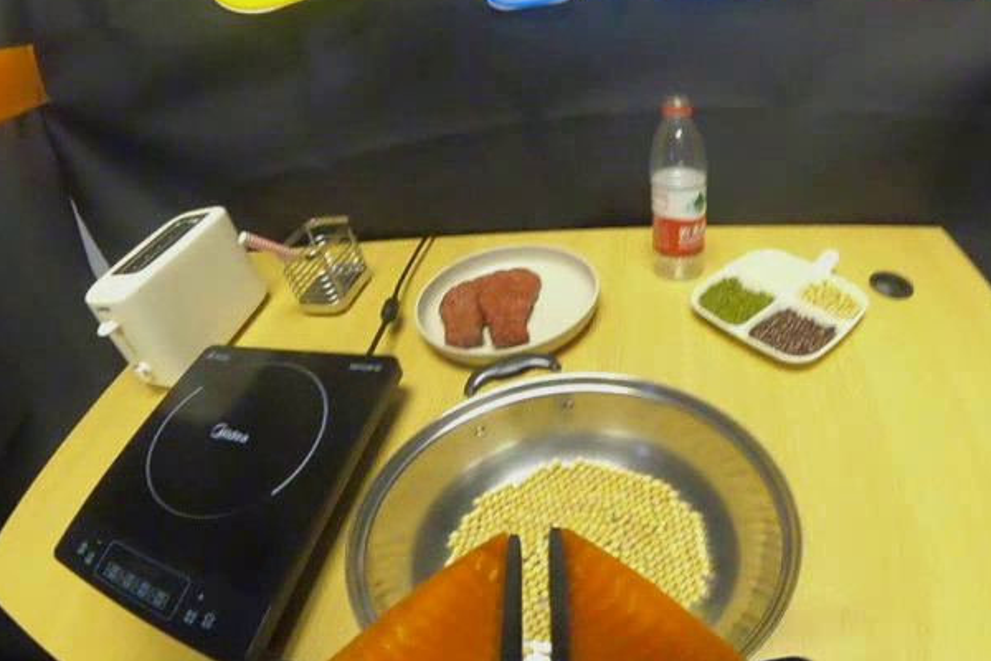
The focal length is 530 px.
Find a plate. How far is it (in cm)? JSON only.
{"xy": [568, 291], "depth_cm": 61.1}
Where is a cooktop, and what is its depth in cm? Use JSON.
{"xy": [195, 531], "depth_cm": 32.0}
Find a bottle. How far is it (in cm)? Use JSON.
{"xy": [679, 151], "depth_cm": 51.0}
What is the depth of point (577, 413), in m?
0.390
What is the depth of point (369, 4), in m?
0.551
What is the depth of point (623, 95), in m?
0.598
